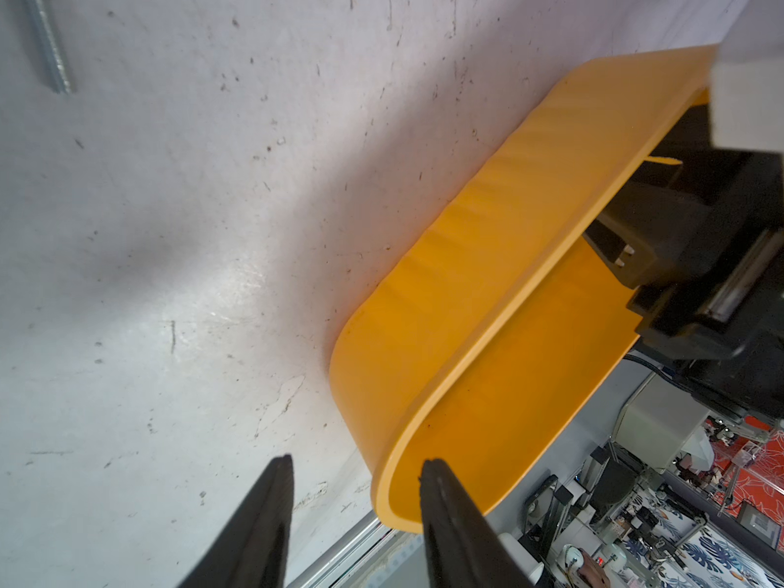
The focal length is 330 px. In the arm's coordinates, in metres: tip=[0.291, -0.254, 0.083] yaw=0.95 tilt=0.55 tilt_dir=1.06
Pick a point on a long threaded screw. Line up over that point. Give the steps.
Long threaded screw: pixel (52, 51)
Where the gripper would land: (280, 352)
Error right in the image ≈ -0.048 m
Error up in the image ≈ 0.101 m
Image right, in the arm's axes = (cos(yaw), sin(yaw)) = (cos(0.95), sin(0.95)) = (0.582, 0.813)
Image up, in the arm's axes = (-sin(yaw), cos(yaw)) = (-0.813, 0.582)
Move = error right × image right + error up × image up = -0.048 × (0.582, 0.813) + 0.101 × (-0.813, 0.582) = (-0.110, 0.020) m
New position = tip + move = (0.291, -0.254) + (-0.110, 0.020) = (0.181, -0.234) m
Length of the move = √((-0.110)² + 0.020²) = 0.112 m
Lined up before the move (within 0.02 m)? 0.112 ≥ 0.02, so no
